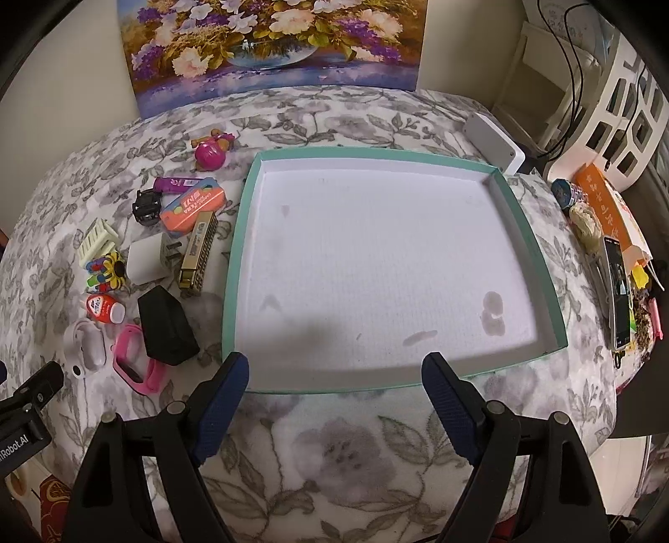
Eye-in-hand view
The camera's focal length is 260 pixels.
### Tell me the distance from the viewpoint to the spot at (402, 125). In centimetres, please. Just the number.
31.7

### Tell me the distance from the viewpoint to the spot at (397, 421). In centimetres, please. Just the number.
16.5

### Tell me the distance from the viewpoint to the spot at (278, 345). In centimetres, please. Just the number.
18.5

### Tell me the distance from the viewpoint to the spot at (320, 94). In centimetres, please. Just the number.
35.1

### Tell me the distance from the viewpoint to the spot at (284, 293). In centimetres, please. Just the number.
20.2

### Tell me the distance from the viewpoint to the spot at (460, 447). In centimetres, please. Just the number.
6.6

